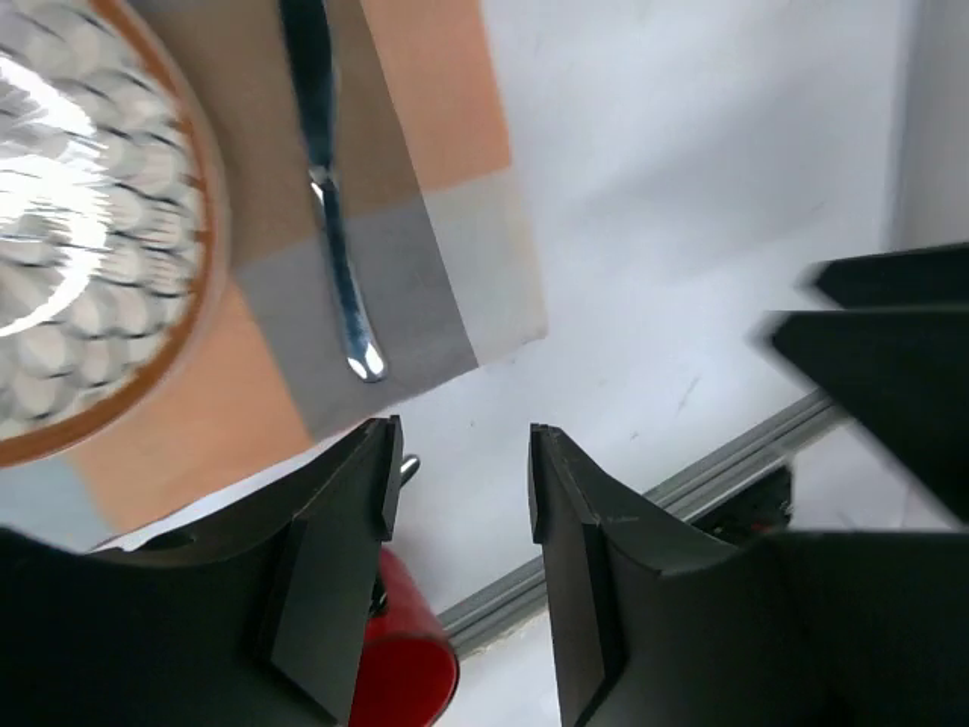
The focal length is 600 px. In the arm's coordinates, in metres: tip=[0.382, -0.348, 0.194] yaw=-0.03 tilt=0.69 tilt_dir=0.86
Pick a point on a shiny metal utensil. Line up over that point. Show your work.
Shiny metal utensil: at (355, 321)
Where the gripper would land: (312, 289)
Error right in the picture: about 0.020 m
Error up in the picture: about -0.019 m
Picture right, in the arm's axes = (cos(yaw), sin(yaw)) = (cos(-0.03), sin(-0.03)) = (1.000, -0.030)
Picture up, in the arm's axes = (-sin(yaw), cos(yaw)) = (0.030, 1.000)
Move = error right * picture right + error up * picture up = 0.020 * (1.000, -0.030) + (-0.019) * (0.030, 1.000) = (0.019, -0.020) m
Goal = tip + move = (0.382, -0.348) + (0.019, -0.020) = (0.401, -0.368) m
Distance to move = sqrt(0.019^2 + (-0.020)^2) = 0.028 m
Lined up before moving (within 0.02 m)? 0.028 >= 0.02, so no
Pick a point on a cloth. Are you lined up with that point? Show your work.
Cloth: at (264, 386)
Where the gripper would land: (312, 289)
Error right in the picture: about -0.029 m
Error up in the picture: about -0.049 m
Picture right, in the arm's axes = (cos(yaw), sin(yaw)) = (cos(-0.03), sin(-0.03)) = (1.000, -0.030)
Picture up, in the arm's axes = (-sin(yaw), cos(yaw)) = (0.030, 1.000)
Move = error right * picture right + error up * picture up = -0.029 * (1.000, -0.030) + (-0.049) * (0.030, 1.000) = (-0.030, -0.048) m
Goal = tip + move = (0.382, -0.348) + (-0.030, -0.048) = (0.352, -0.396) m
Distance to move = sqrt((-0.030)^2 + (-0.048)^2) = 0.057 m
Lined up (within 0.02 m)? 0.057 >= 0.02, so no
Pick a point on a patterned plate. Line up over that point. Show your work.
Patterned plate: at (112, 227)
Where the gripper would land: (312, 289)
Error right in the picture: about -0.080 m
Error up in the picture: about 0.035 m
Picture right, in the arm's axes = (cos(yaw), sin(yaw)) = (cos(-0.03), sin(-0.03)) = (1.000, -0.030)
Picture up, in the arm's axes = (-sin(yaw), cos(yaw)) = (0.030, 1.000)
Move = error right * picture right + error up * picture up = -0.080 * (1.000, -0.030) + 0.035 * (0.030, 1.000) = (-0.079, 0.037) m
Goal = tip + move = (0.382, -0.348) + (-0.079, 0.037) = (0.303, -0.311) m
Distance to move = sqrt((-0.079)^2 + 0.037^2) = 0.087 m
Lined up before moving (within 0.02 m)? 0.087 >= 0.02, so no
